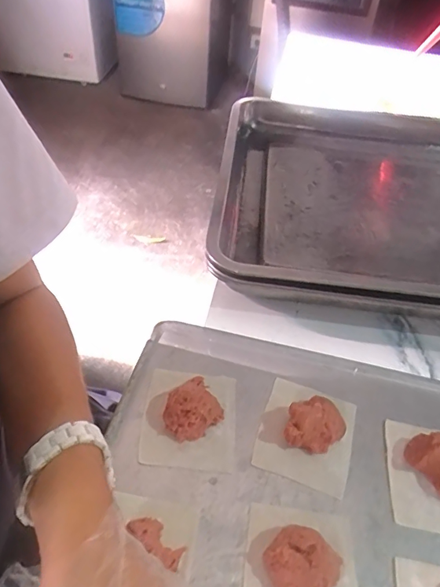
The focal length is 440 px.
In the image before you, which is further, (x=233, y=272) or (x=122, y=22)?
(x=122, y=22)

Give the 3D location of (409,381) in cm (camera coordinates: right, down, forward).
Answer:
(17.7, 8.3, 41.3)

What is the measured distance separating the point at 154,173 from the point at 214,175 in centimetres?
28.0

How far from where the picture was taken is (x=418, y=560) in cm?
31.0

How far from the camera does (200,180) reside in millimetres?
1853

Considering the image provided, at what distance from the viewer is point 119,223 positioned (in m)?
1.660

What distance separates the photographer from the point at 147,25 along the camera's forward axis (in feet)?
6.558

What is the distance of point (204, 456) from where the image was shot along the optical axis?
0.350m

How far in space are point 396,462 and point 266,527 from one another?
0.122 m

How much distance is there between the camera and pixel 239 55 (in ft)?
7.579

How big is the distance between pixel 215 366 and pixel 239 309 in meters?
0.082

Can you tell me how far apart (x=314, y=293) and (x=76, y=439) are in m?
0.266

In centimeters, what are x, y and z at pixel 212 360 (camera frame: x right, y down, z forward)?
(-0.7, 6.3, 41.1)

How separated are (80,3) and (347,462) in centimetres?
238.5

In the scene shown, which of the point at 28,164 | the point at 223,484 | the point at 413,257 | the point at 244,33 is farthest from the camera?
the point at 244,33

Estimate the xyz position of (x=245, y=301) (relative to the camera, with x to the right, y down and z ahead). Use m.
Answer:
(0.028, 0.008, 0.470)

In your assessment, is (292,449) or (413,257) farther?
(413,257)

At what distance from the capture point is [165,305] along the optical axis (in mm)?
1590

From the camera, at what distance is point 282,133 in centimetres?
68.0

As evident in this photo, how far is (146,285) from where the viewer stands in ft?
5.230

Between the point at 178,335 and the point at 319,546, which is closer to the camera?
the point at 319,546

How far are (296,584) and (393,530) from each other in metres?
0.094

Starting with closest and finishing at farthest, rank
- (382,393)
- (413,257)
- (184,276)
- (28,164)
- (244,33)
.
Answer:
1. (28,164)
2. (382,393)
3. (413,257)
4. (184,276)
5. (244,33)
